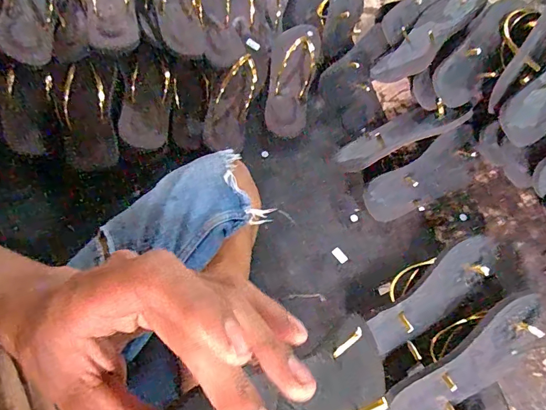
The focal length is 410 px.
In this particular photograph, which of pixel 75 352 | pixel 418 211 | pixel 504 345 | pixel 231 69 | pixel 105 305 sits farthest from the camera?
pixel 231 69

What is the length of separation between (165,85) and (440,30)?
19.43 inches

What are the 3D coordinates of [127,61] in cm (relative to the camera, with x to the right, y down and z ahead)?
(-23.3, -23.1, 67.5)

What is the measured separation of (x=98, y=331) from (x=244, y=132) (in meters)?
0.575

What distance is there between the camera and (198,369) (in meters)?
0.167

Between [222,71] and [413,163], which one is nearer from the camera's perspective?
[413,163]

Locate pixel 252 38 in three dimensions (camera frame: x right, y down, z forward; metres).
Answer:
(-0.036, -0.304, 0.748)

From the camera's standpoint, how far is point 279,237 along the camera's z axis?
64.4 cm

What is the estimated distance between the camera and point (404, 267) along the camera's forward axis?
0.589m

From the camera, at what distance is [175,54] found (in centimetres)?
68.3

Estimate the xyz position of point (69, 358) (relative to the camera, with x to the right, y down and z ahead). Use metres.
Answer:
(-0.090, 0.068, 0.186)

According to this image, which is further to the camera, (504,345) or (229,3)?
(229,3)

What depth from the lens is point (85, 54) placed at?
0.654 metres

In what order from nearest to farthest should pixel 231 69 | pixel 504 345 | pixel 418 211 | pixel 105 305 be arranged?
pixel 105 305 → pixel 504 345 → pixel 418 211 → pixel 231 69

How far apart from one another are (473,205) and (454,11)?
1.137 feet

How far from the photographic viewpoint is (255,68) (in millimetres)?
726

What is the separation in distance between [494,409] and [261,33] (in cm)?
71.2

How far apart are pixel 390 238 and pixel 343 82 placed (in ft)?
0.988

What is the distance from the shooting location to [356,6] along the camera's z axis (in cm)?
86.2

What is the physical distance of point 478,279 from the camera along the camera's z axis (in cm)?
54.9

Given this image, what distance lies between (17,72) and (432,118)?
2.172ft

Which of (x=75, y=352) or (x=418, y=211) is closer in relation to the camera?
(x=75, y=352)

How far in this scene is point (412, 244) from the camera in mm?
609
